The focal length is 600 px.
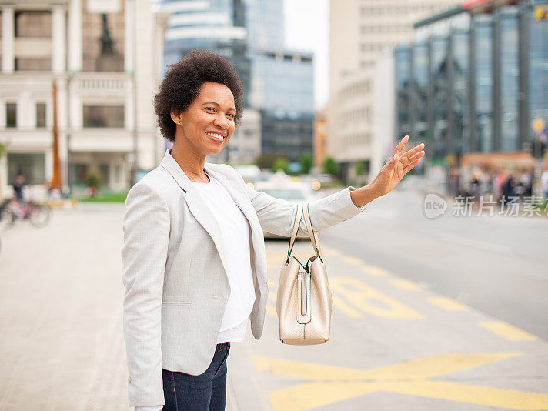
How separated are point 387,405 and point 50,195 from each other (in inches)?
1063

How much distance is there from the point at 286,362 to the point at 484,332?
2300mm

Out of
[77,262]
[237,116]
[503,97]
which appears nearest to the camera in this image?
[237,116]

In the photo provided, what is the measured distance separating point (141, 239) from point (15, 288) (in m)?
7.61

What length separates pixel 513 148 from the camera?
59062 mm

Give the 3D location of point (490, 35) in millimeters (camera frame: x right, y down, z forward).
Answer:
(22896, -18015, 63299)

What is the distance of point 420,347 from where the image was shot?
5752 millimetres

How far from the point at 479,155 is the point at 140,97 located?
138 ft

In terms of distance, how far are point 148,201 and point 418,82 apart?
73918 mm

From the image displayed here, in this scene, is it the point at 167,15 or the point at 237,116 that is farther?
the point at 167,15

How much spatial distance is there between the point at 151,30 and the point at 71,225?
1430 cm

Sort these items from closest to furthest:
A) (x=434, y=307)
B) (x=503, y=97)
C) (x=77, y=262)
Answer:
(x=434, y=307)
(x=77, y=262)
(x=503, y=97)

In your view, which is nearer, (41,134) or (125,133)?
(41,134)

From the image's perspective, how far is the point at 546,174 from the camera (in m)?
10.6

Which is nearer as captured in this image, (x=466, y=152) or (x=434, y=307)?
(x=434, y=307)

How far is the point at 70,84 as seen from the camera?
57.6ft

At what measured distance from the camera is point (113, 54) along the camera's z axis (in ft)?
78.1

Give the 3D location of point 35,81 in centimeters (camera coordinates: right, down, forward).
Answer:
(-499, -258, 1272)

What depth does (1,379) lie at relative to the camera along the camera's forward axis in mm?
4786

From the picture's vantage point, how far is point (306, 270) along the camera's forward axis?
2550 millimetres

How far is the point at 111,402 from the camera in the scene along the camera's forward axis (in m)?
4.30

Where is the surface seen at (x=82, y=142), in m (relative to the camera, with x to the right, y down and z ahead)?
(-7.63, -2.53, 24.27)

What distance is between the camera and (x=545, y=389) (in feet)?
14.9
